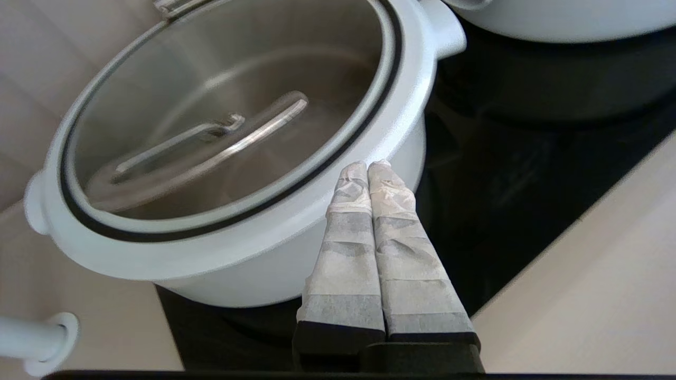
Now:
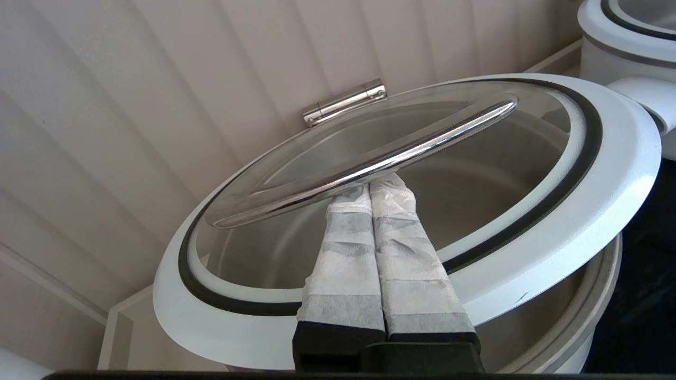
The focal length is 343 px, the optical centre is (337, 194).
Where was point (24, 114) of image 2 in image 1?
out of view
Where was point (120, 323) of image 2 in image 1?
out of view
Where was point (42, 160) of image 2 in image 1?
out of view
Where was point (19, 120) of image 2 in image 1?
out of view
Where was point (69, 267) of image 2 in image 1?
out of view
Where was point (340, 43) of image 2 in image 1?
out of view
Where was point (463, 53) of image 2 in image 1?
out of view
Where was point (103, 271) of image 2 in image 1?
out of view
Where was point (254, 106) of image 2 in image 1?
out of view
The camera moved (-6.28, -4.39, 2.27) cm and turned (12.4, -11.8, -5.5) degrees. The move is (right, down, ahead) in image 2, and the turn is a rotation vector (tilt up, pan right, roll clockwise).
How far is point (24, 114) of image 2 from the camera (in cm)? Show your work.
Same point in image 1: out of view, so can't triangulate
Depth ≈ 36.2 cm
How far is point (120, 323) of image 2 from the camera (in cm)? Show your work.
Same point in image 1: out of view, so can't triangulate
Depth ≈ 45.5 cm
